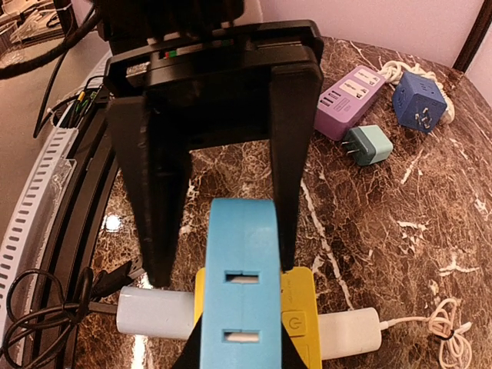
- Listing the dark-blue cube plug seen at (x=419, y=104) and the yellow block seen at (x=300, y=310) by position from left to right, someone accidentally reversed the order. Which ended up last, the dark-blue cube plug seen at (x=419, y=104) or the yellow block seen at (x=300, y=310)?
A. the dark-blue cube plug
B. the yellow block
- B
- If a radar at the camera scanned the scene, which of the teal adapter seen at (x=366, y=142) or the yellow block seen at (x=300, y=310) would give the longer echo delay?
A. the yellow block
B. the teal adapter
- B
- If this picture were rotated 90 degrees clockwise, which of the teal adapter seen at (x=366, y=142) or the yellow block seen at (x=300, y=310) would be further left?
A. the teal adapter
B. the yellow block
- B
- Sweeping the dark-blue cube plug seen at (x=419, y=104) away from the yellow block seen at (x=300, y=310) means moving it which way in the image, right or left?
A. left
B. right
- B
- Moving straight at a fixed speed, which of the yellow block seen at (x=300, y=310) or the teal adapter seen at (x=366, y=142) would take the camera fewer seconds to touch?
A. the teal adapter
B. the yellow block
- B
- If the picture were flipped upside down, would the teal adapter seen at (x=366, y=142) be below the yellow block seen at (x=300, y=310)?
A. yes
B. no
- A
